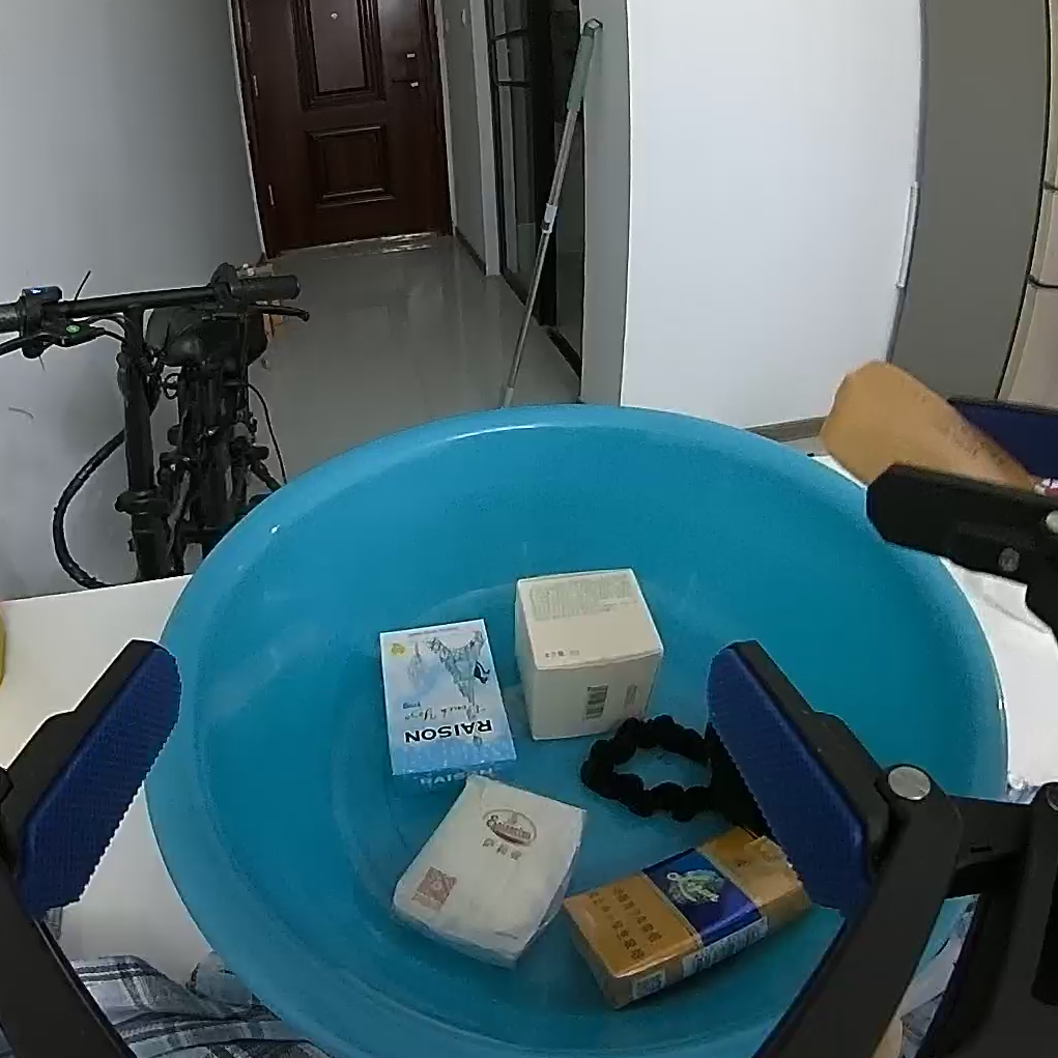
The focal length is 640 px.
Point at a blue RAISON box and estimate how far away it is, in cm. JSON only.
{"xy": [448, 710], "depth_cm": 28.3}
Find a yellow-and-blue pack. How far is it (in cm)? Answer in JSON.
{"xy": [685, 917], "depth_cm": 17.3}
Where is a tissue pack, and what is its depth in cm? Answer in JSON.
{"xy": [493, 868], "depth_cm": 21.4}
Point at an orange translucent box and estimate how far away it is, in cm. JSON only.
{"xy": [912, 424], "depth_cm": 11.8}
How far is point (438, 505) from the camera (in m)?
0.354
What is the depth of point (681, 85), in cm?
117.8
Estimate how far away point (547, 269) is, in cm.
251.0
